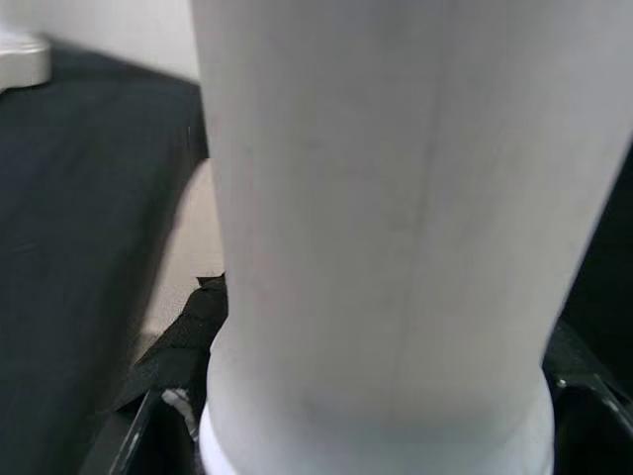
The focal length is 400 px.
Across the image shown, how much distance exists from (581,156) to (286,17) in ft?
0.123

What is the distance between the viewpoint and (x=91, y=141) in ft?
1.131

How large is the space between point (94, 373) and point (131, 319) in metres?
0.036

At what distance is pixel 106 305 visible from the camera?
23.3cm

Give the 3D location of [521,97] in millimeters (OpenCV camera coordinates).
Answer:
(21, -15, 41)

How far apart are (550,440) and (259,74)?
68 millimetres

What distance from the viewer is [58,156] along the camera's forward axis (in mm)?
317

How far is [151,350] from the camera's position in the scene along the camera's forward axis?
65mm

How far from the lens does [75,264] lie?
0.247 m

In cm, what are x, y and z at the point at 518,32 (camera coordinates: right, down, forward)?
(1.9, -2.0, 3.8)

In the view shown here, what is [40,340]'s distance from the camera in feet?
0.679

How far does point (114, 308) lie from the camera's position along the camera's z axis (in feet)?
0.765

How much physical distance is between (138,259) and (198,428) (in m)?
0.228

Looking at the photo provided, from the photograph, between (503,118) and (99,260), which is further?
(99,260)

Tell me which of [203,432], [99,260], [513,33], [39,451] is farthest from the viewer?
[99,260]

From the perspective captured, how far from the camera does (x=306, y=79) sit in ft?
0.140

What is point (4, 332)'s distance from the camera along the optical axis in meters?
0.205

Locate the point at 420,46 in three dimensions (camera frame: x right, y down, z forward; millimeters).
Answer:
(10, -19, 39)

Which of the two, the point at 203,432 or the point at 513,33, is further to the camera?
the point at 203,432

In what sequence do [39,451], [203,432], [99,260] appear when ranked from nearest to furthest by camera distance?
1. [203,432]
2. [39,451]
3. [99,260]

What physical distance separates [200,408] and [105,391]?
0.171 meters

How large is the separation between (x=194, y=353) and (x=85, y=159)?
32.1 cm
